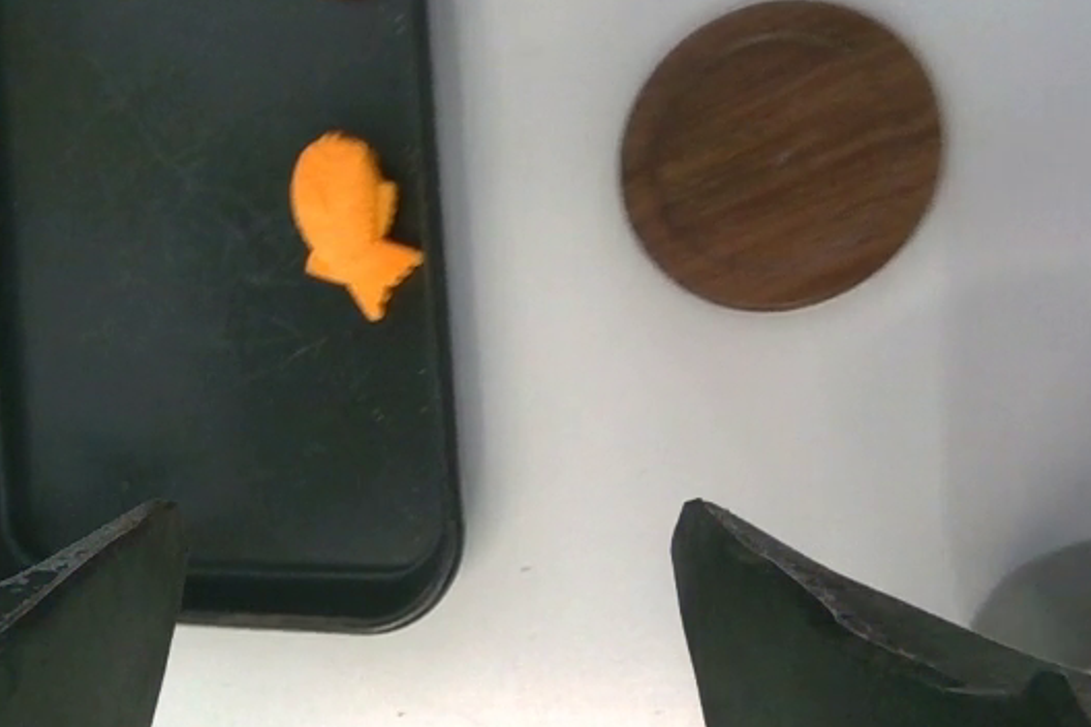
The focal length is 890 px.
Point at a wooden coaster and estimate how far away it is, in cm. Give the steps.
Pixel: (782, 151)
Edges: (622, 154), (941, 154)
Apparent span = 941 − 622 = 319 px
True span ≈ 8.7 cm
Distance = focal length × true span ÷ apparent span = 890 × 8.7 ÷ 319 = 24.3 cm
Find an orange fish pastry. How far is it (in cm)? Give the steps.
Pixel: (344, 197)
Edges: (316, 141), (384, 314)
Apparent span = √((384 − 316)² + (314 − 141)²) = 186 px
True span ≈ 6.2 cm
Distance = focal length × true span ÷ apparent span = 890 × 6.2 ÷ 186 = 29.7 cm
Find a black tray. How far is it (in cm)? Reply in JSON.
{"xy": [131, 65], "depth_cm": 34.8}
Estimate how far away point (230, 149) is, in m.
0.333
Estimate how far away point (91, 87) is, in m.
0.357
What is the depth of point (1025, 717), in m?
0.063
